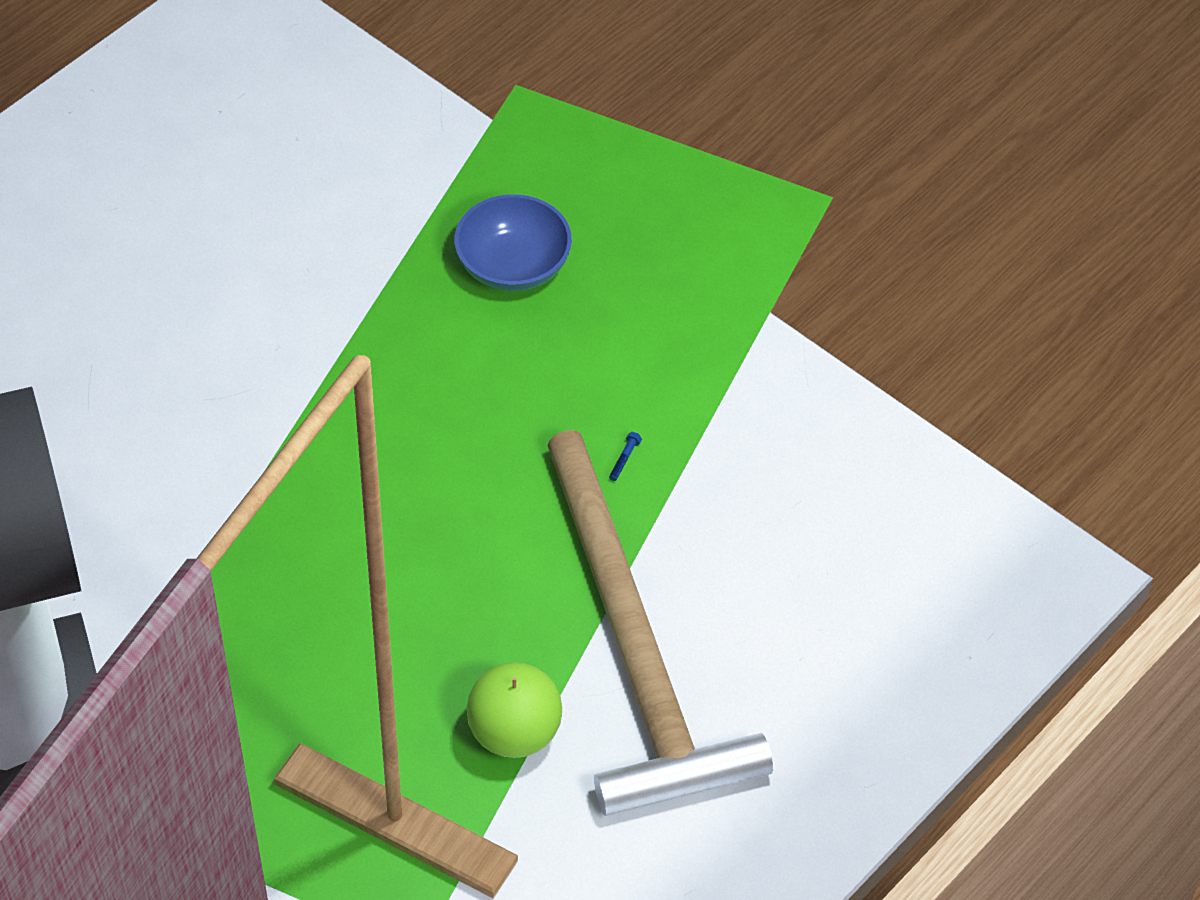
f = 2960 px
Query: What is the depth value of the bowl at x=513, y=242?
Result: Close to 2.13 m.
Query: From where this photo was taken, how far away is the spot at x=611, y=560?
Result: The spot at x=611, y=560 sits about 1.94 m away.
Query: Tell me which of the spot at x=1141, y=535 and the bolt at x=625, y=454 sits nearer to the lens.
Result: The bolt at x=625, y=454 is nearer the lens.
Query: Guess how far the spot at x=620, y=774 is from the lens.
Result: It's about 1.85 m away.
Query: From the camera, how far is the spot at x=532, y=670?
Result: It's 1.86 m away.
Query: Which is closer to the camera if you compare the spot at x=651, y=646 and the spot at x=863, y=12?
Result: Looks like the spot at x=651, y=646.
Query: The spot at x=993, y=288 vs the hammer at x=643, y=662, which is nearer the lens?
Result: The hammer at x=643, y=662.
